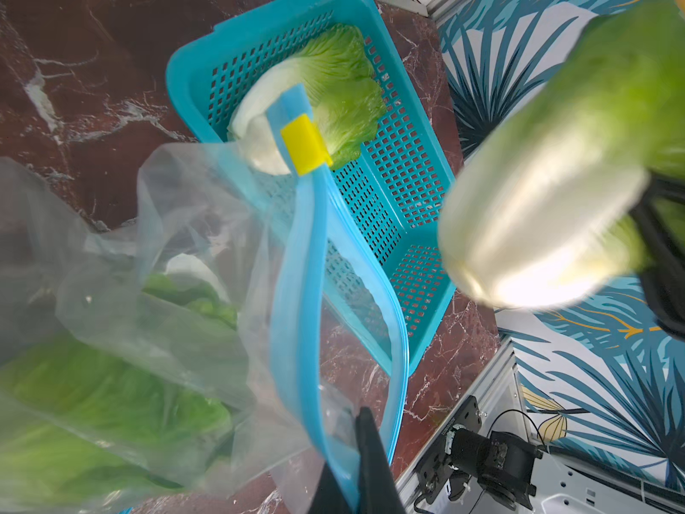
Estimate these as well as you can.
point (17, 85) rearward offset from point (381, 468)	0.165m.
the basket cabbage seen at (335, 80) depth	0.307m.
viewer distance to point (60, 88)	0.248m.
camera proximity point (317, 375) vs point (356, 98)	Point (317, 375).
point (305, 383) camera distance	0.079m.
